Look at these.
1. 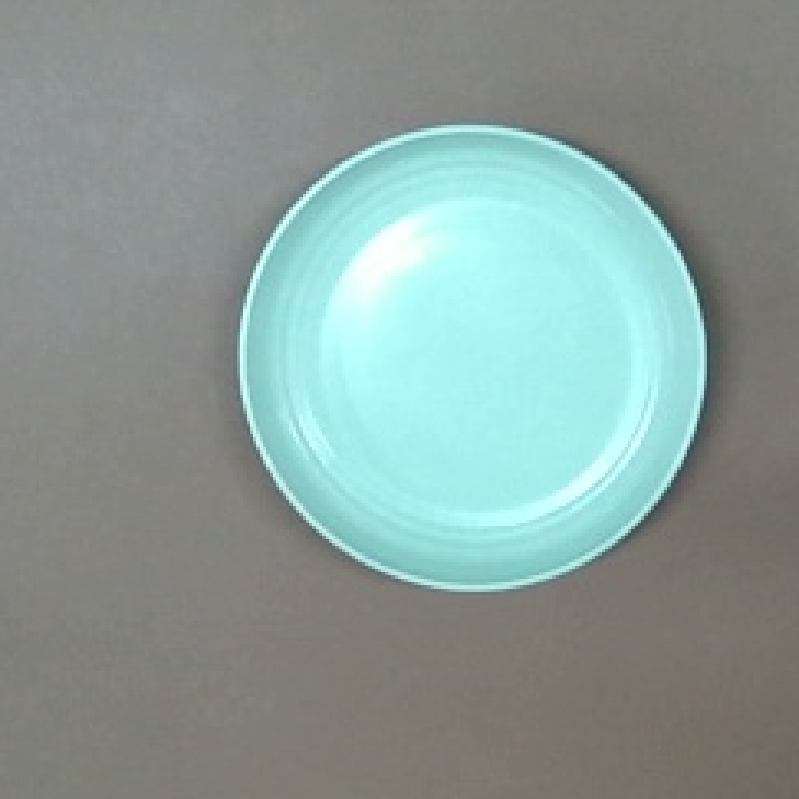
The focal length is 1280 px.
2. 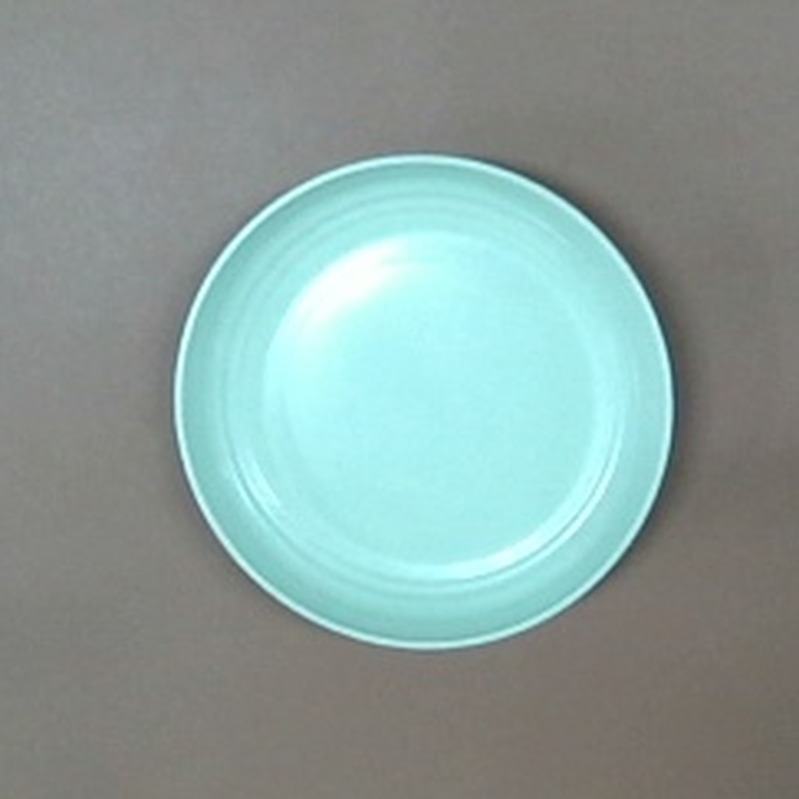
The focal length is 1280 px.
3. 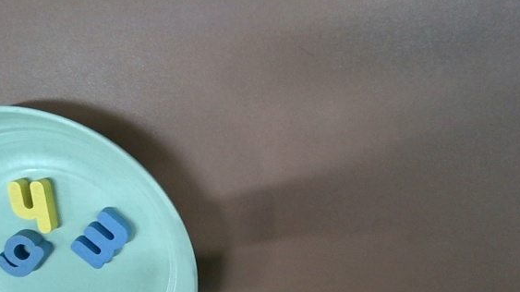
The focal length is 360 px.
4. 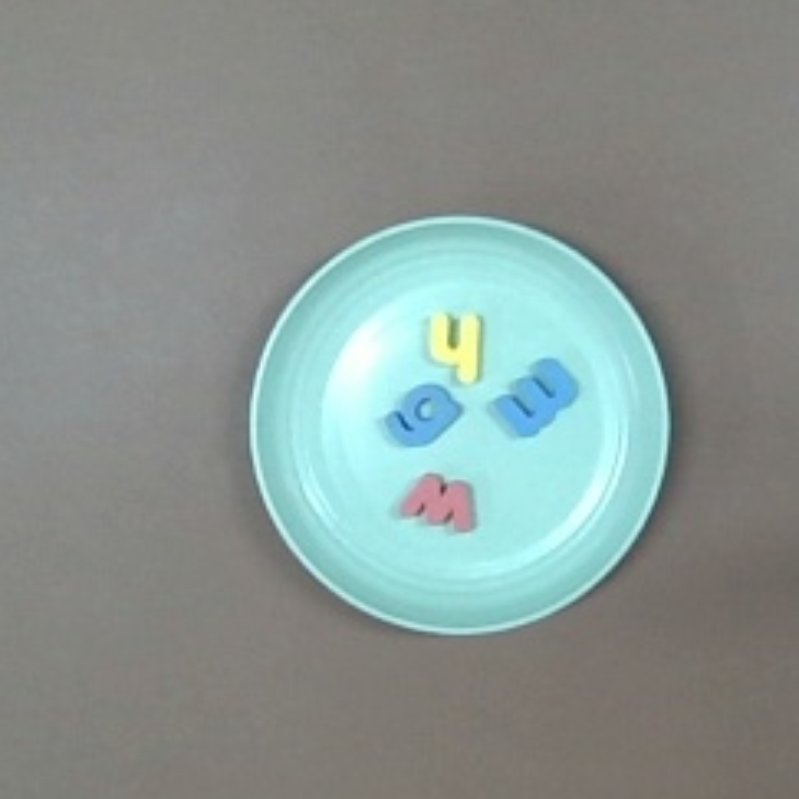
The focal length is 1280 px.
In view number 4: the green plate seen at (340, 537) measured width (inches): 7.9
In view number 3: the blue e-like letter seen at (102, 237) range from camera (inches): 8.7
